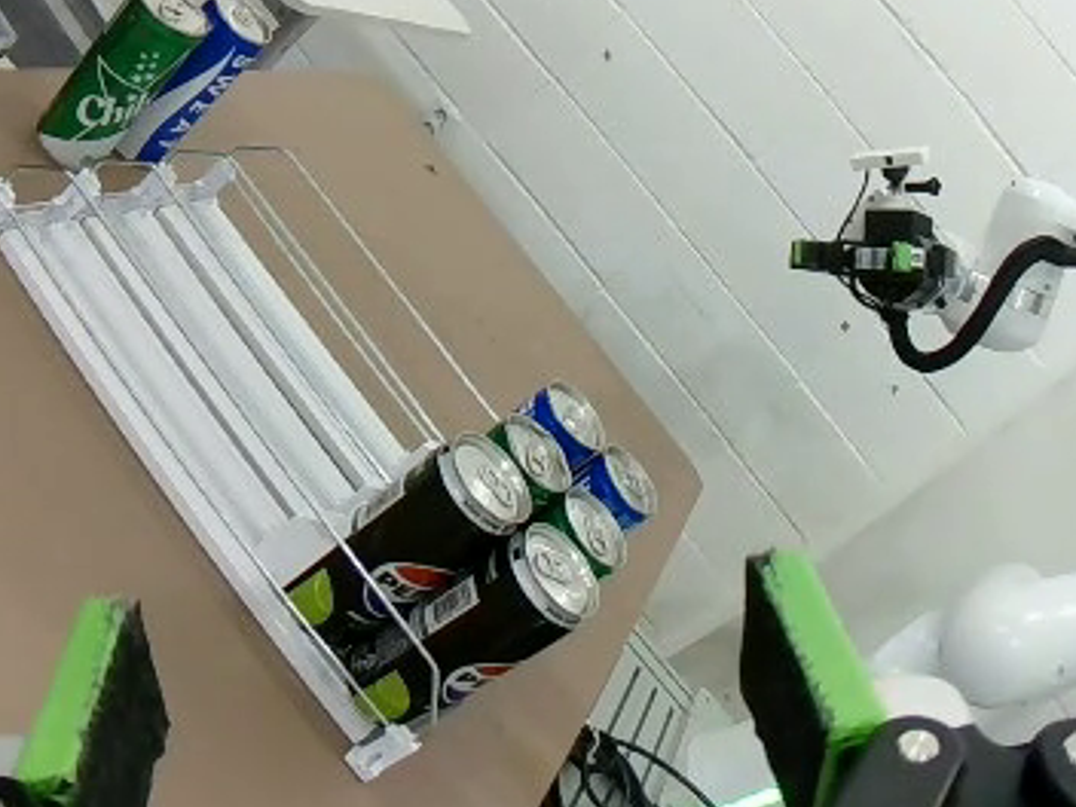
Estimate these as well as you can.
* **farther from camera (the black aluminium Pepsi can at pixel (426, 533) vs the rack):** rack
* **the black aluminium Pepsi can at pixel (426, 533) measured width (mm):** 56
